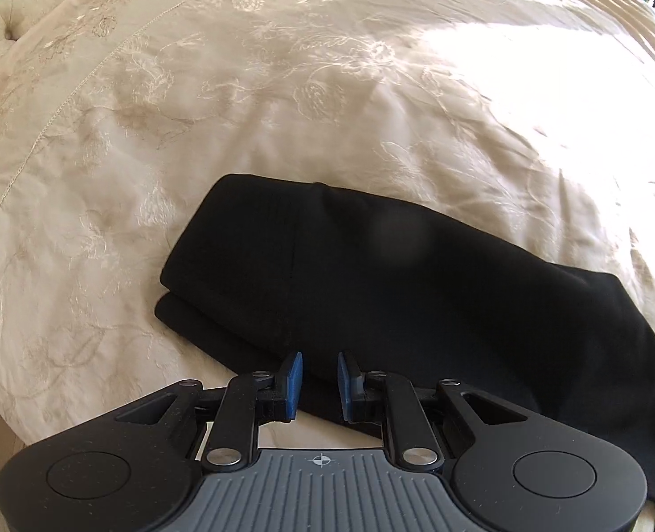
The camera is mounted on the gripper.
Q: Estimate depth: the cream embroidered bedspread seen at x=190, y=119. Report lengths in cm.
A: 29.3 cm.
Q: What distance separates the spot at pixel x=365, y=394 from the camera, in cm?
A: 9.6 cm.
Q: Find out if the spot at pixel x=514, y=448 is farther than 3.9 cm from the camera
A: Yes.
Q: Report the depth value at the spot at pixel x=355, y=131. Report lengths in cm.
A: 27.8 cm.
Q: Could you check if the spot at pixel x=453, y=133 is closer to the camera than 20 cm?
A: No.
